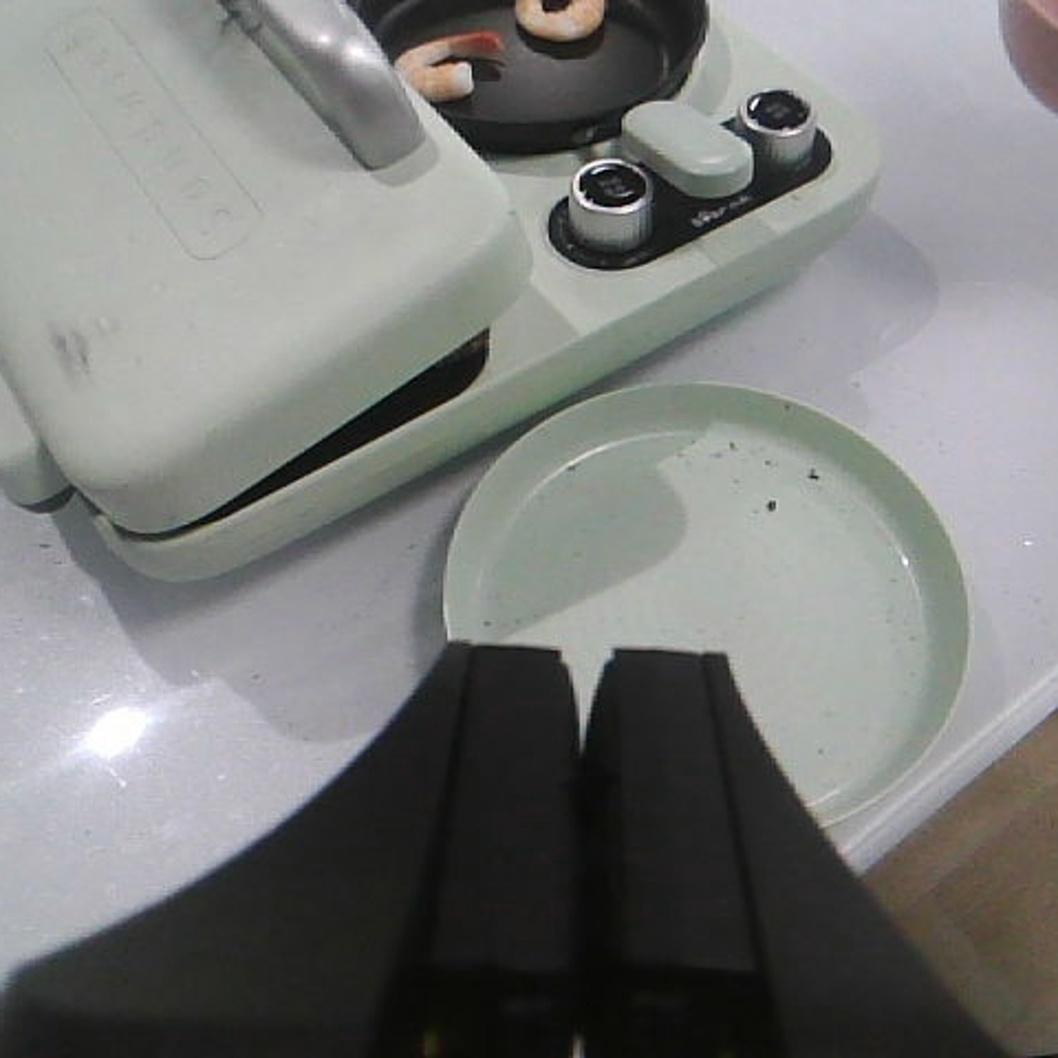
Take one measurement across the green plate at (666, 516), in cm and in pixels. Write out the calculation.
Real size ≈ 18.2 cm
Edge pixels: (501, 459), (958, 683)
Size in pixels = √((958 - 501)² + (683 - 459)²) = 509 px
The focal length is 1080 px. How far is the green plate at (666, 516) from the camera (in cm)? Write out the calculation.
Distance = focal length · real size / size in pixels = 1080 · 18.2 / 509 = 38.6 cm
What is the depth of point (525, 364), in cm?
39.1
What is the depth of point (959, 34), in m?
0.609
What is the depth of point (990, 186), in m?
0.533
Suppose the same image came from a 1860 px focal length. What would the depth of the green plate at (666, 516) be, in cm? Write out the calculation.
Distance = focal length · real size / size in pixels = 1860 · 18.2 / 509 = 66.5 cm
